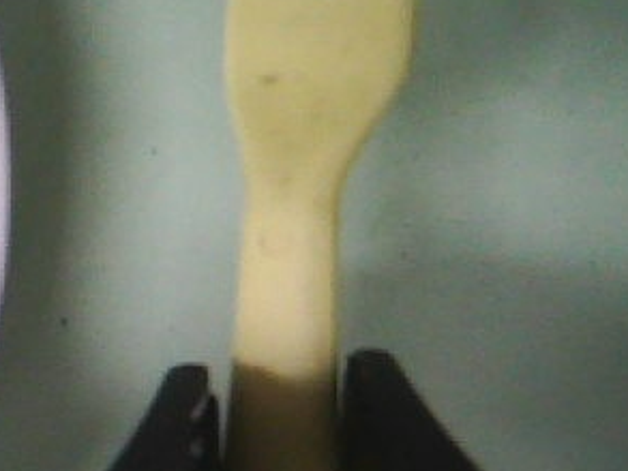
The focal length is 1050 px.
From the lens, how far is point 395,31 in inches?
4.92

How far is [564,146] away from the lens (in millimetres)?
168

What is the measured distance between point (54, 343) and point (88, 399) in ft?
0.033

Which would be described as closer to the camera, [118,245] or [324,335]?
[324,335]

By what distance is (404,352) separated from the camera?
0.165m

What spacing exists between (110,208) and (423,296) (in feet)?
0.167

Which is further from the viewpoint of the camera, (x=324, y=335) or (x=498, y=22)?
(x=498, y=22)

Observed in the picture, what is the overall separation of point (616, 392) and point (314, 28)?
0.077 m

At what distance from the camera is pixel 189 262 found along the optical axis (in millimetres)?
166

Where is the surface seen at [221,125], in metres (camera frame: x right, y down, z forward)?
(-0.015, -0.018, 0.168)

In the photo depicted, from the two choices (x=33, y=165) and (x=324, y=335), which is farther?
(x=33, y=165)

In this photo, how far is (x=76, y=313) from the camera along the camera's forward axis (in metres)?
0.165

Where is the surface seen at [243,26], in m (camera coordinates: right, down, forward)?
(-0.009, -0.026, 0.128)

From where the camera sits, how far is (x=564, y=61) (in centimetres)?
16.9

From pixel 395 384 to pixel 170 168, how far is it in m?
0.072

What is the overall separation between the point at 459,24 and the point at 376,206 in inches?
1.29

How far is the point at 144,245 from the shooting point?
166mm

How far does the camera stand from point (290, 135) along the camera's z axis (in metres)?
0.123

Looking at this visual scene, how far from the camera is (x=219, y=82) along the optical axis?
16.8 centimetres

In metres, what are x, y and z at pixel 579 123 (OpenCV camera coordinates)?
(0.042, -0.018, 0.168)
